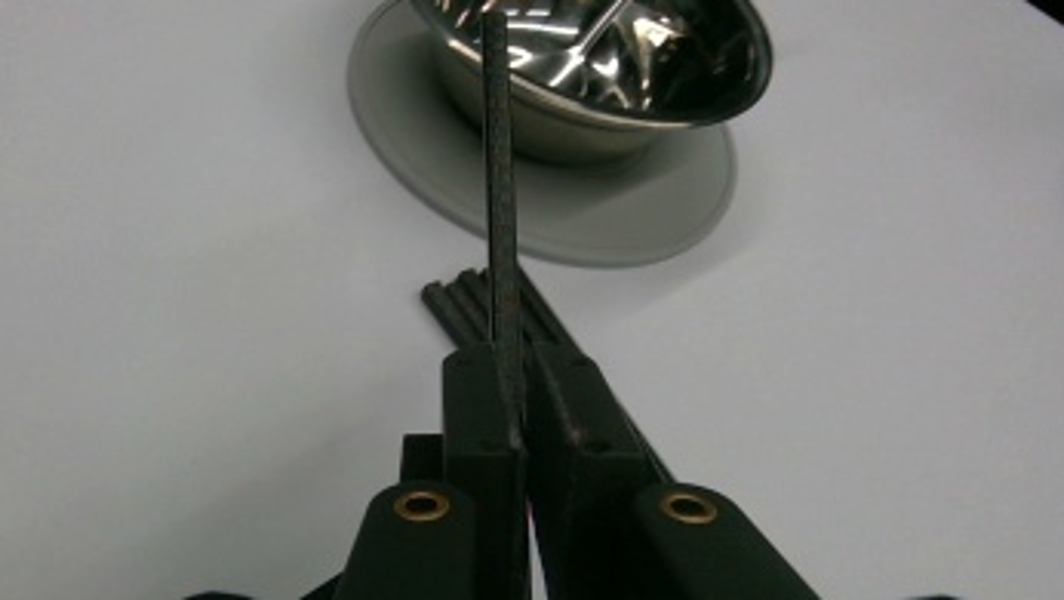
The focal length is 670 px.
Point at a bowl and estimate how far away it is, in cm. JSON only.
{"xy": [638, 60], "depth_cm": 26.2}
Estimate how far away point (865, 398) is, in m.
0.23
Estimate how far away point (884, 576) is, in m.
0.19
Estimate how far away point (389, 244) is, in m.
0.21
